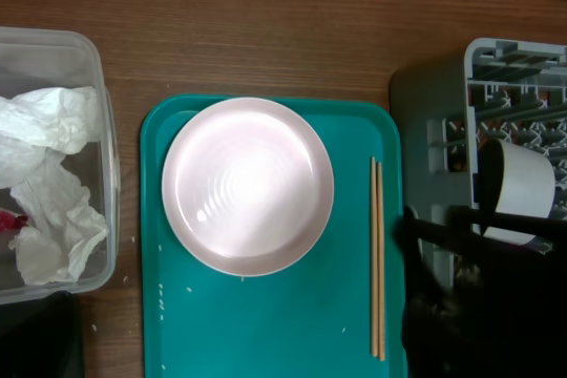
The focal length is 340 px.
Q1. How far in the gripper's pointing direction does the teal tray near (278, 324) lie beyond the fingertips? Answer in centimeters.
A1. 20.7 centimetres

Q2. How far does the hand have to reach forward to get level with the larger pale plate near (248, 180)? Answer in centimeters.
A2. 27.2 centimetres

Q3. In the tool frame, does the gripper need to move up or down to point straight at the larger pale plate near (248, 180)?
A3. down

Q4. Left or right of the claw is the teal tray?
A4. right

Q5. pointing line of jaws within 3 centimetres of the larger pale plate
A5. no

